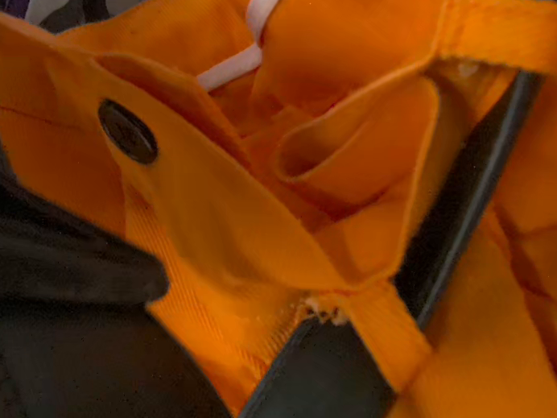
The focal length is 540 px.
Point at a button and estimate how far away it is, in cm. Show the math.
Location: (125, 128)
Opposite edges: (101, 105), (155, 159)
Span in pixels = √((155 − 101)² + (159 − 105)²) = 76 px
True span ≈ 1.8 cm
Distance from the camera = focal length × true span ÷ span in pixels = 540 × 1.8 ÷ 76 = 12.8 cm
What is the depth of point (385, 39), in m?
0.173
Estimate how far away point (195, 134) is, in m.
0.119
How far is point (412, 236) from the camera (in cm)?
10.6
